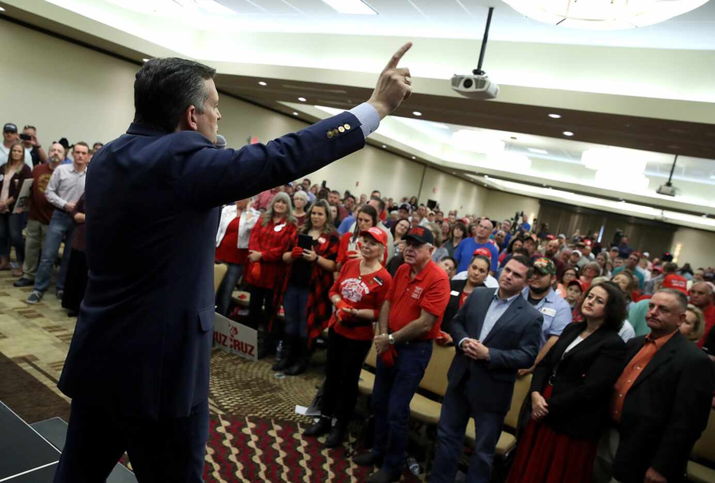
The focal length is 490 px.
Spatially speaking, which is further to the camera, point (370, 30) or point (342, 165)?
point (342, 165)

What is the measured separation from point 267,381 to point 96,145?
16.0 ft

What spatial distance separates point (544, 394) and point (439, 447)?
73 centimetres

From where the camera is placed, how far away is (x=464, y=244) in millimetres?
6805

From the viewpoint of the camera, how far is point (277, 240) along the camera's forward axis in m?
4.92

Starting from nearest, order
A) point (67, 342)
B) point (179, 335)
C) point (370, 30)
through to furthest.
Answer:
point (179, 335)
point (67, 342)
point (370, 30)

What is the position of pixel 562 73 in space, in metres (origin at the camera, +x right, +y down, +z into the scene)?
(2.80, -2.30, 6.68)

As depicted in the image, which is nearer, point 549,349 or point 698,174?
point 549,349

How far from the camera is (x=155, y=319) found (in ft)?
4.12

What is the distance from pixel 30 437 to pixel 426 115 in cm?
893

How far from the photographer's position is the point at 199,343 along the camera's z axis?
1.34 meters

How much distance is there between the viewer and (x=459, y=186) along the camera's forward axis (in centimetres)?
2420

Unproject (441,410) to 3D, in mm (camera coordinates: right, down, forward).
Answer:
(530, 1068, 3086)

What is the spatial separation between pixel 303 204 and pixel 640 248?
24.2m

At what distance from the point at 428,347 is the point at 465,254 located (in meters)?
3.68

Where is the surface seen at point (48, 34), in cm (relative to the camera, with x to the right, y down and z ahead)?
(-548, -367, 868)

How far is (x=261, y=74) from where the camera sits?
8.84m

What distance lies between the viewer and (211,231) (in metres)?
1.33

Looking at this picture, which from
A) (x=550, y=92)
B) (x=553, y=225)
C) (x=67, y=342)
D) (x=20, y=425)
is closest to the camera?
(x=20, y=425)

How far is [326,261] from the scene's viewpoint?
4543 millimetres

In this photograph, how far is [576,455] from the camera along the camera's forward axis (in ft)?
9.21

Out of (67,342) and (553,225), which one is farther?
(553,225)

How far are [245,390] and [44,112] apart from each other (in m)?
7.64
